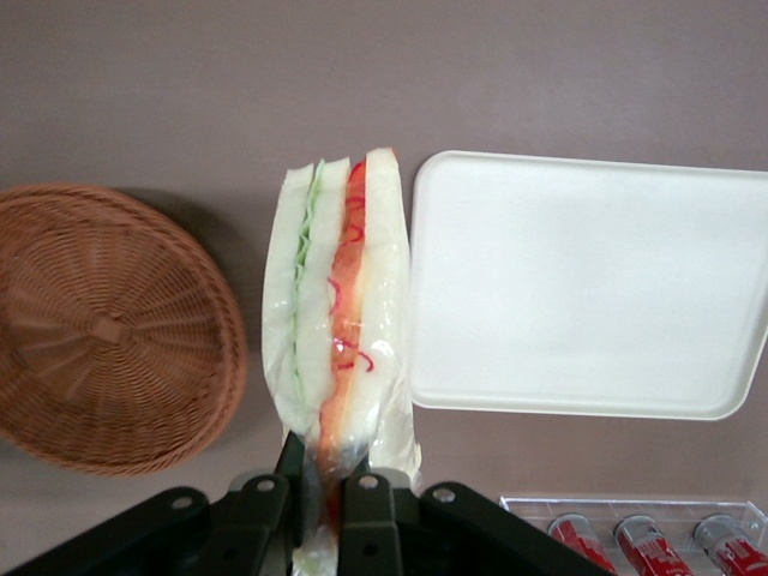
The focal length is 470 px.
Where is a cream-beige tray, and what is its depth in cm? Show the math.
Location: (588, 282)
Edge pixels: (583, 414), (594, 161)
Size in the image = √((594 - 583)² + (414 - 161)²) = 253 px
Actual size ≈ 27.1 cm
Depth = focal length · actual size / size in the image = 470 · 27.1 / 253 = 50.3 cm
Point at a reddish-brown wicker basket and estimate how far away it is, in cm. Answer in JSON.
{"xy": [102, 324], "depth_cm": 46.6}
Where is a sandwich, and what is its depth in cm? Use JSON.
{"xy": [342, 318], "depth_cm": 14.1}
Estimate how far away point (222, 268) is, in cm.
46.7
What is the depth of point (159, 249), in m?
0.445
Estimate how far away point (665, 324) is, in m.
0.487
